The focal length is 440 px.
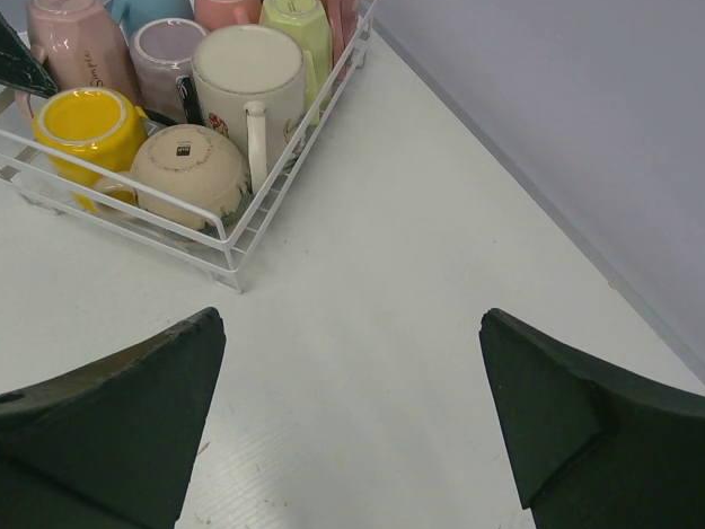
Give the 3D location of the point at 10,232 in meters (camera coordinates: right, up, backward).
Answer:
(-0.357, 0.033, -0.457)

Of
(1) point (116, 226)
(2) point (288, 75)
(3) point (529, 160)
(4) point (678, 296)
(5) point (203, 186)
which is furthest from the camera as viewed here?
(3) point (529, 160)

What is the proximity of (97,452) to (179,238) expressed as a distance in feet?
1.238

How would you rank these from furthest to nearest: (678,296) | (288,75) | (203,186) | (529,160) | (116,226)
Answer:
1. (529,160)
2. (678,296)
3. (116,226)
4. (288,75)
5. (203,186)

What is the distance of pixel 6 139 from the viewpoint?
49.9 centimetres

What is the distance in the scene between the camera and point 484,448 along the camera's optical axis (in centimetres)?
40.6

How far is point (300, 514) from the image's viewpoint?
0.366 metres

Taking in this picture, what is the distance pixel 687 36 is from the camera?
14.73 inches

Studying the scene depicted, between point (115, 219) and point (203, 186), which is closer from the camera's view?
point (203, 186)

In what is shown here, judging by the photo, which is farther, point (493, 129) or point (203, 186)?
point (493, 129)

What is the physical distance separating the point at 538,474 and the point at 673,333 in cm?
50.2

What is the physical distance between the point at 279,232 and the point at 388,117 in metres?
0.236

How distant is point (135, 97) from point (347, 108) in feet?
0.879

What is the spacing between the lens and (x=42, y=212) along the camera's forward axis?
18.61 inches

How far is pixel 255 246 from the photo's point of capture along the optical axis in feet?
1.462

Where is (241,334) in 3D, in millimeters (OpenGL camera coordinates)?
(-109, -69, -433)

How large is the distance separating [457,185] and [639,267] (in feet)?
0.760

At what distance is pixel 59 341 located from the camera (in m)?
0.411

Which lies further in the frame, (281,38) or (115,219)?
(115,219)

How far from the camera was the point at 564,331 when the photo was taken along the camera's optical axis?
1.558 ft

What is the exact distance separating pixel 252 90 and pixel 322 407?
0.956 feet

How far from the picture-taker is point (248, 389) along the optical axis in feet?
1.343

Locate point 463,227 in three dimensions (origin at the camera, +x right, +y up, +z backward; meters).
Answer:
(0.133, 0.045, -0.525)
